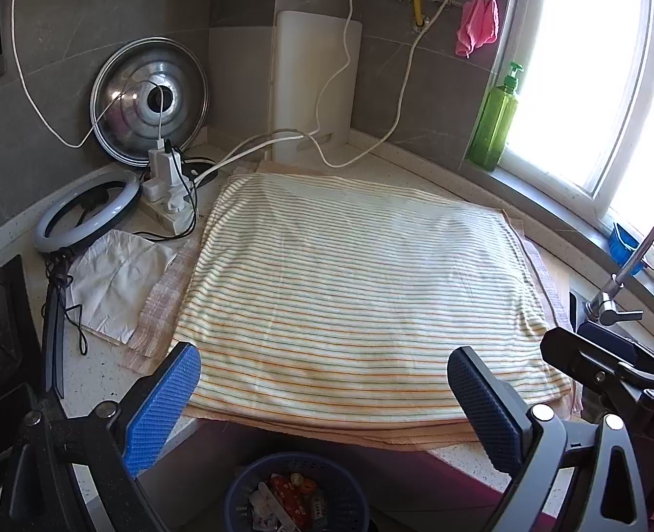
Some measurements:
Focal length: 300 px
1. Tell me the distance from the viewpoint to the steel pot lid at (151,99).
49.7 centimeters.
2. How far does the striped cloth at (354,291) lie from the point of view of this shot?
42.5 centimeters.
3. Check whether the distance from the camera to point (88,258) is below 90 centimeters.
Yep.
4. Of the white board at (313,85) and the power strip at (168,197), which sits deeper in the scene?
The white board.
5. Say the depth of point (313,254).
46.4 centimeters.
